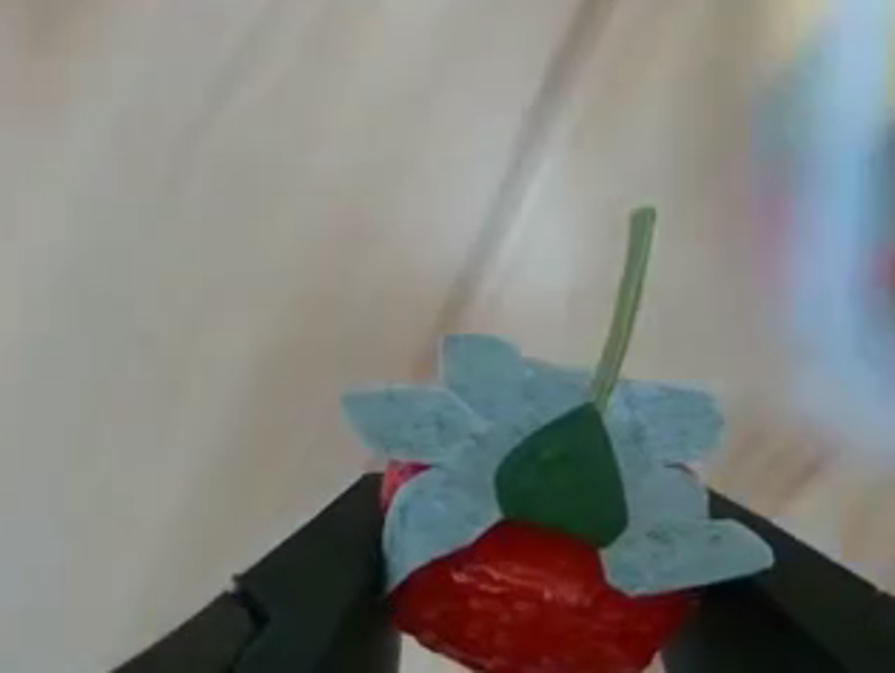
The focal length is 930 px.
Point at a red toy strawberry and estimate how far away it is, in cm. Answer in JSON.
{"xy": [560, 546], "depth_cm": 8.0}
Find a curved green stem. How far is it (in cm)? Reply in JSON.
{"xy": [642, 221], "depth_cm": 18.8}
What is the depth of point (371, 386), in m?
0.186
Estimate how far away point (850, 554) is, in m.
0.204
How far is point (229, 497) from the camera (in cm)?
18.6
